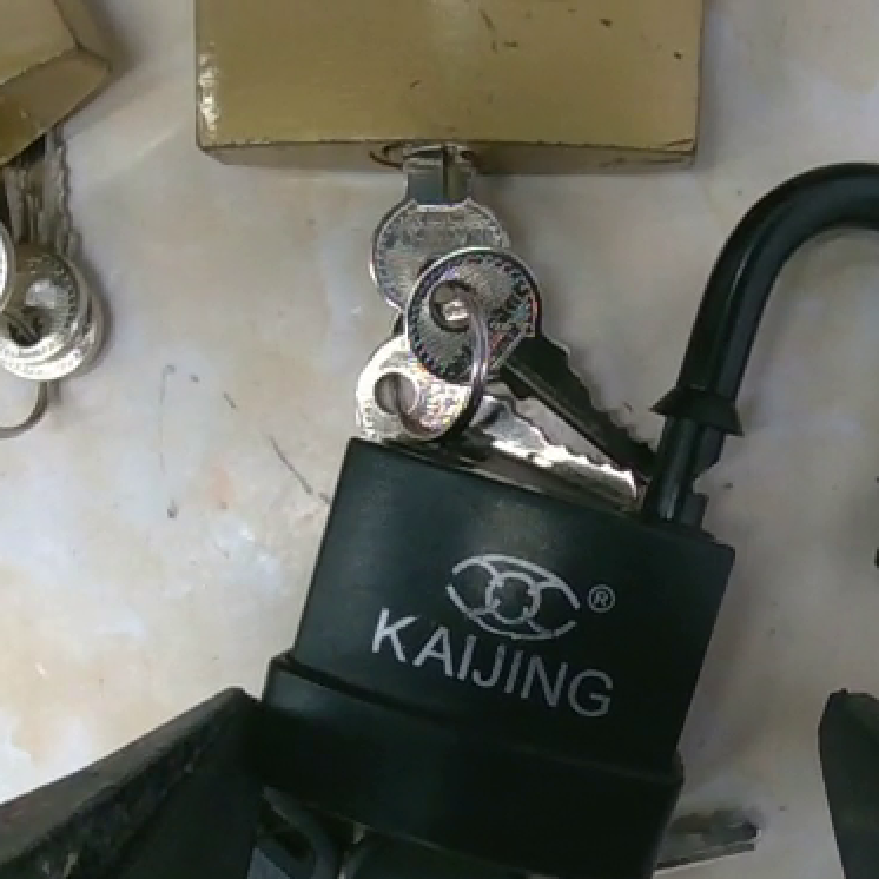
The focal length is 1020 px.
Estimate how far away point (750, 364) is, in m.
0.146
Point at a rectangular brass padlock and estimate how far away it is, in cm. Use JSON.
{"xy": [545, 83], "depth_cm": 12.7}
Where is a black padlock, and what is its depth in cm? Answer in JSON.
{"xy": [484, 677], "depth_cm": 12.8}
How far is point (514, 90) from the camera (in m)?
0.127
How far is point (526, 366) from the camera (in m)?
0.140
